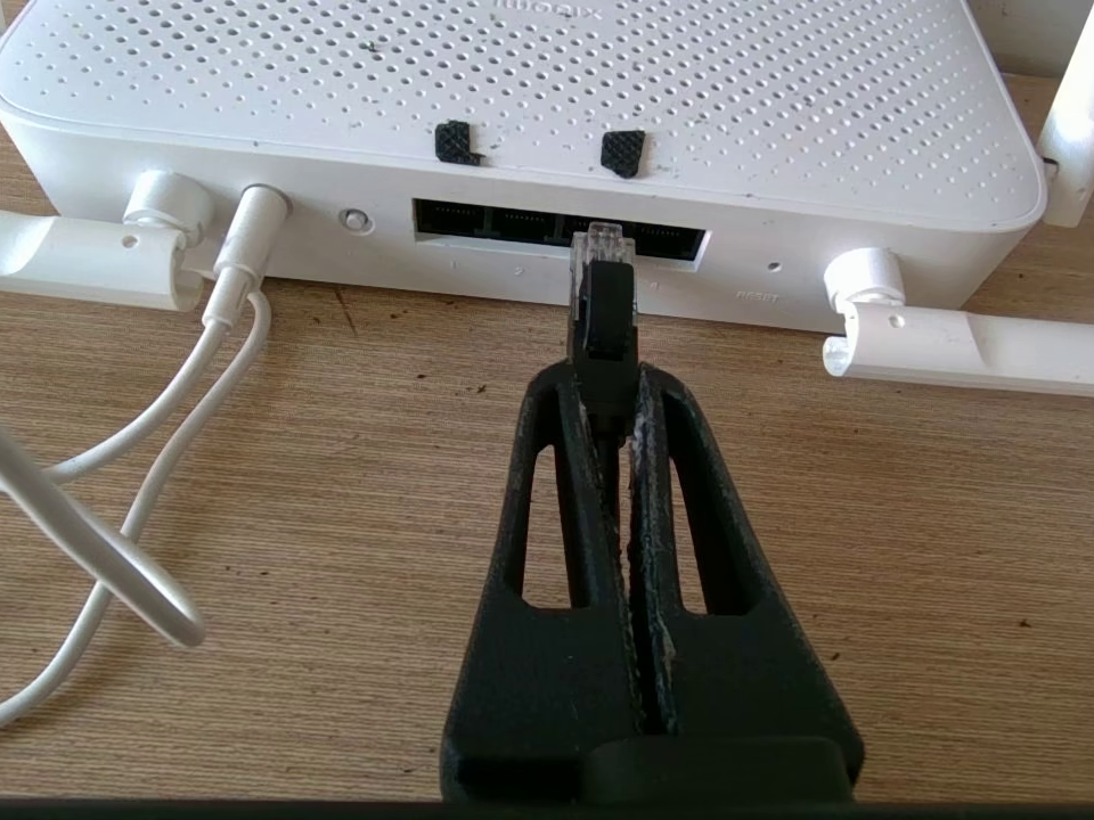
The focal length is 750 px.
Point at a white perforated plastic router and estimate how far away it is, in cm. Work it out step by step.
Location: (822, 112)
Edge pixels: (30, 164), (1041, 164)
Size in pixels = 1041 − 30 = 1011 px
True size ≈ 18.9 cm
Distance = focal length × true size ÷ size in pixels = 750 × 18.9 ÷ 1011 = 14.0 cm
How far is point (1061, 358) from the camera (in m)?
0.132
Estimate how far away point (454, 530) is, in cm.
12.9
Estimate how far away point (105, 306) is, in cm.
14.7
